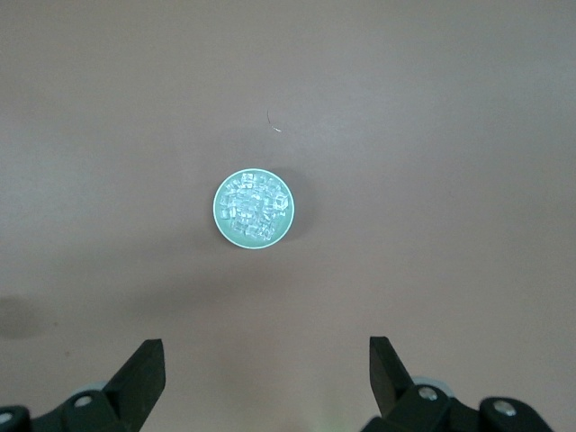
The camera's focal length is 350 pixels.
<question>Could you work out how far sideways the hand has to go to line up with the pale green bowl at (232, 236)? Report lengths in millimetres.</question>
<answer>Left 82 millimetres.</answer>
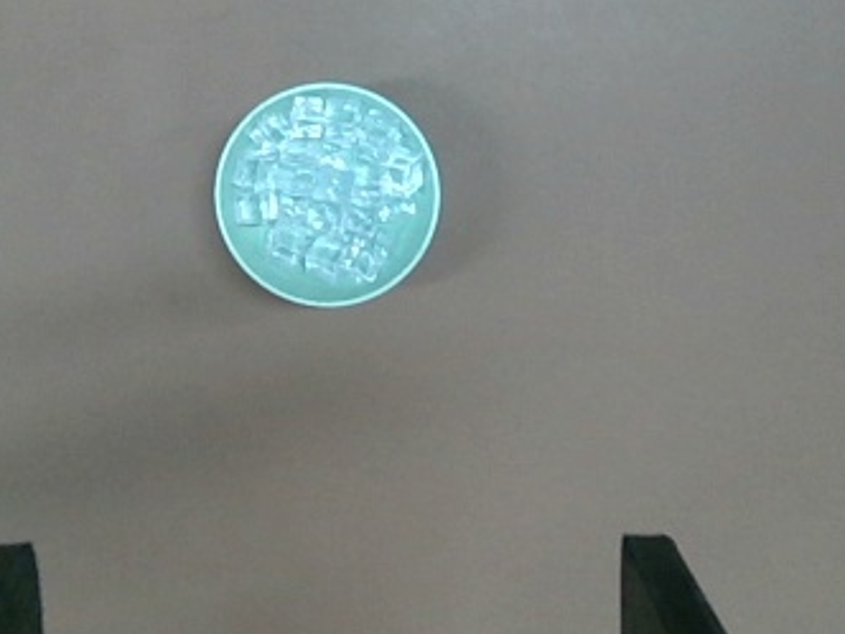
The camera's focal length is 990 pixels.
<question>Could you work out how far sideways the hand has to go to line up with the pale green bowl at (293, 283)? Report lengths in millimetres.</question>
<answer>Left 48 millimetres.</answer>
